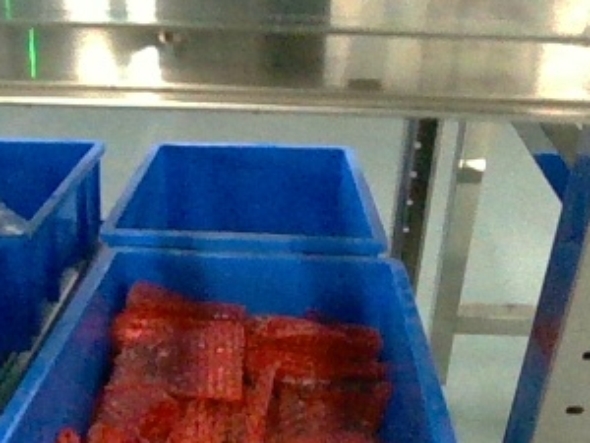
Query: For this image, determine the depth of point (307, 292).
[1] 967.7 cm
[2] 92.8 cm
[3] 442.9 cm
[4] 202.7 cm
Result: 2
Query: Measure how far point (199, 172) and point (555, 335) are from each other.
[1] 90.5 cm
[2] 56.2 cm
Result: 1
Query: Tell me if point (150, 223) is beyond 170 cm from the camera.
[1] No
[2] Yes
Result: 1
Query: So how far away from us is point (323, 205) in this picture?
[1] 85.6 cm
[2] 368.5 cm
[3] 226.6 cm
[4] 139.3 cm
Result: 4
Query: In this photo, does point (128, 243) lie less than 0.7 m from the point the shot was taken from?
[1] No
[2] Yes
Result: 1
